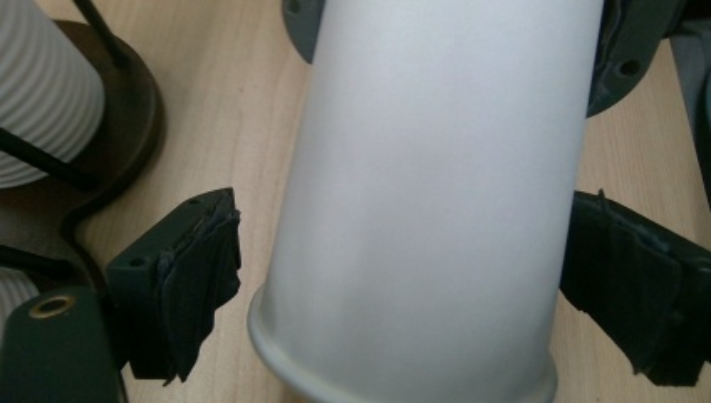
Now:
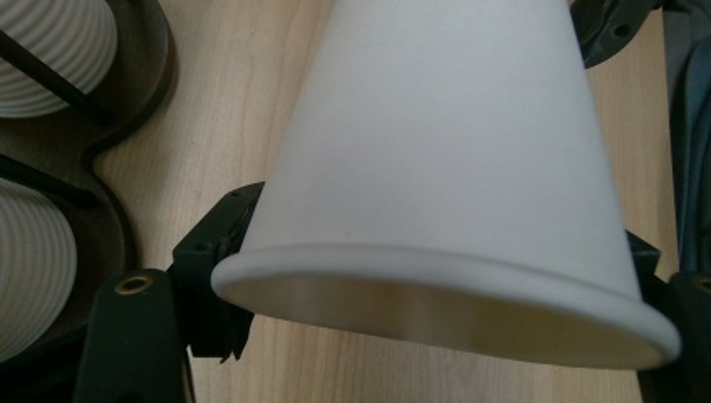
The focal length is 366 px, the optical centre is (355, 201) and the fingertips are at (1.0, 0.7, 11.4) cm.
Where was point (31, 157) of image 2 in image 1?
[7, 229]
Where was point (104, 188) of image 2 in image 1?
[83, 257]
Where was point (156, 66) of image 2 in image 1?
[142, 128]
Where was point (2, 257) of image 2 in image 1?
out of view
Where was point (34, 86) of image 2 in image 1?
[8, 158]
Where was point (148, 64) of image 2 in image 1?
[134, 127]
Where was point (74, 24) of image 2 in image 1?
[53, 94]
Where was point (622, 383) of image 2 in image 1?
out of view
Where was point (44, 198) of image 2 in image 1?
[15, 272]
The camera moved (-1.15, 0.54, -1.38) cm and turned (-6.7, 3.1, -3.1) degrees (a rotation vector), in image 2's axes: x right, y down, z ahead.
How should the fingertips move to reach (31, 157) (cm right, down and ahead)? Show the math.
In image 1: (7, 229)
Lens distortion: small
Without the rotation = (7, 229) rotated by (6.7, -3.1, 3.1) degrees = (-33, 166)
Disparity in x = -33 - 31 = -64 px
Pixels from centre = -33 - 355 = -388 px
Depth = (focal length × move right - pixels from centre × move ahead) / disparity = (366 × (-1.15) - (-388) × (-1.38)) / (-64) = (-420.9 - 535.44) / (-64) = -956.34 / (-64) = 14.9 cm
Right of the camera ≈ -13.4 cm
Down from the camera ≈ -1.8 cm
Offset = (right, down, depth) - fingertips = (-13.4, -1.8, 14.9) - (1.0, 0.7, 11.4) = (-14.4, -2.5, 3.5) cm
Is that point where the fingertips would close? no
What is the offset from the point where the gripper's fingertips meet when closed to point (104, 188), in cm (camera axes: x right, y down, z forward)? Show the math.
In image 1: (83, 257)
Lens distortion: small
Without the rotation = (83, 257) rotated by (6.7, -3.1, 3.1) degrees = (52, 199)
Disparity in x = 52 - 104 = -52 px
Pixels from centre = 52 - 355 = -303 px
Depth = (focal length × move right - pixels from centre × move ahead) / disparity = (366 × (-1.15) - (-303) × (-1.38)) / (-52) = (-420.9 - 418.14) / (-52) = -839.04 / (-52) = 16.1 cm
Right of the camera ≈ -11.2 cm
Down from the camera ≈ -0.6 cm
Offset = (right, down, depth) - fingertips = (-11.2, -0.6, 16.1) - (1.0, 0.7, 11.4) = (-12.2, -1.3, 4.7) cm
Is that point where the fingertips would close? no
